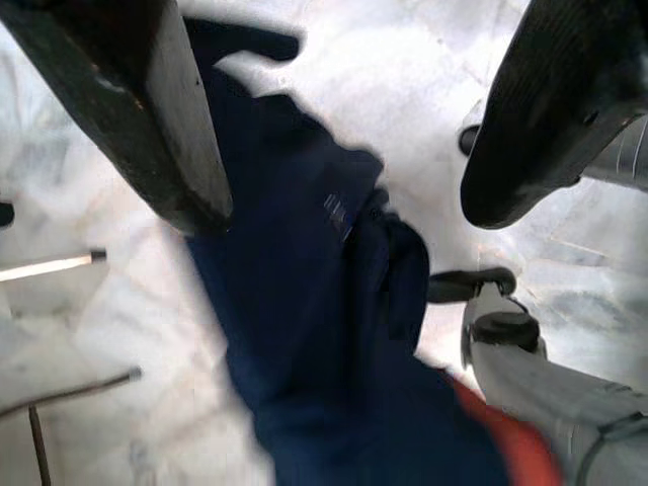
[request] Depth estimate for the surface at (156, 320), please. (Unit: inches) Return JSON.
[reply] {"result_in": 37.3}
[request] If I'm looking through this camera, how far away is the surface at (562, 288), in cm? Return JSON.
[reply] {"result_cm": 78.3}
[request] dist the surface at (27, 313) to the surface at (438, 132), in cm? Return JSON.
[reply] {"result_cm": 102.4}
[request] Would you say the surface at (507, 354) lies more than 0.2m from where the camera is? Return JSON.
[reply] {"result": true}
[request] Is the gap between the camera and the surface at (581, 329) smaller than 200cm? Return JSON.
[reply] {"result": true}
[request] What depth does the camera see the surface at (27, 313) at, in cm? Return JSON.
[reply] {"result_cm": 96.5}
